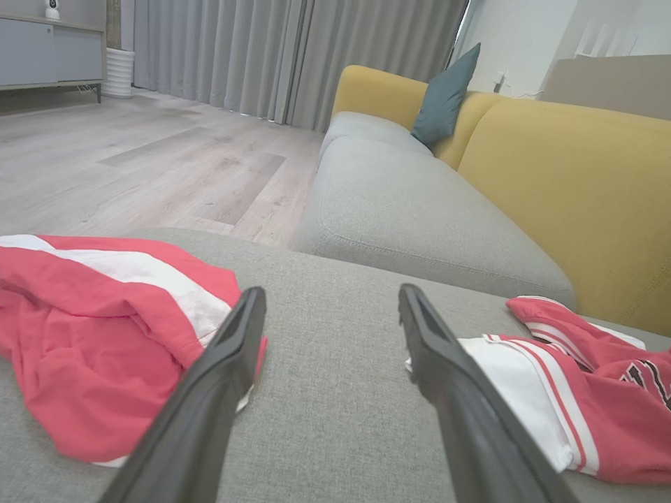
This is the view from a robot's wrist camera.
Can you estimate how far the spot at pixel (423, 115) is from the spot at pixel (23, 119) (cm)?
Roughly 217.1 centimetres in a straight line.
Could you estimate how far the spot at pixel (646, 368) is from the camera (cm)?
About 27.4 centimetres from the camera.
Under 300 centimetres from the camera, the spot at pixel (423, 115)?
yes
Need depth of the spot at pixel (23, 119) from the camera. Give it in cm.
The camera is 177.2 centimetres from the spot at pixel (23, 119).
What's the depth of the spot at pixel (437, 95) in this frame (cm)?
It's about 185.7 centimetres away.
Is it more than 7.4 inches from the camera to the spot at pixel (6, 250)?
yes
